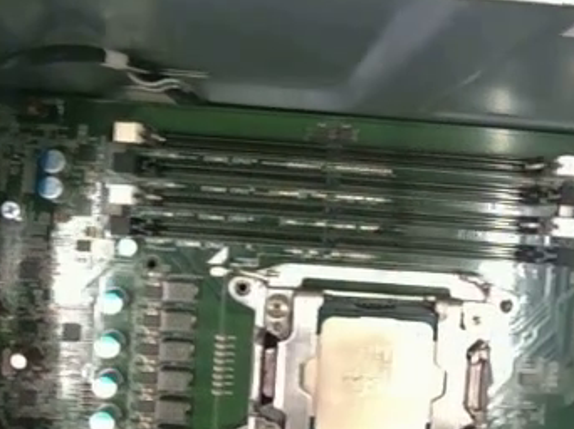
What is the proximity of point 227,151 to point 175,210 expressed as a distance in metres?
0.028

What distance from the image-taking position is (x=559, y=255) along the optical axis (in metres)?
0.226

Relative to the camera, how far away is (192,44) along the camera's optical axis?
17.4 cm

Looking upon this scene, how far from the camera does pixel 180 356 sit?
228 millimetres

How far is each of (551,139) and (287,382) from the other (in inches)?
5.03

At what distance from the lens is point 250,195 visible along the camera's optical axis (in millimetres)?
235

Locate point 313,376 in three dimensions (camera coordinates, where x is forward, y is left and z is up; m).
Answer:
(0.230, -0.009, -0.056)

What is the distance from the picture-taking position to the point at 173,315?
229mm

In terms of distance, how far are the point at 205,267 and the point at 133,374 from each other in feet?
0.151

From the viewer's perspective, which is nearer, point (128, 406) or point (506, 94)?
point (506, 94)

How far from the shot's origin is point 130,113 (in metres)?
0.234

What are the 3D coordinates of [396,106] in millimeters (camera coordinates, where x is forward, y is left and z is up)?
(221, -36, 36)

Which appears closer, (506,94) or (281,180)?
(506,94)

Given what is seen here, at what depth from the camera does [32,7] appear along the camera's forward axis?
148 millimetres

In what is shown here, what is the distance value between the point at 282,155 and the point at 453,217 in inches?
2.55

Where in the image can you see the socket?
(271, 376)

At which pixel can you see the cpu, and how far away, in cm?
(371, 379), 23.0 cm

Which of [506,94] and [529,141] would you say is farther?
[529,141]

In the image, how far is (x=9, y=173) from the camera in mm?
232
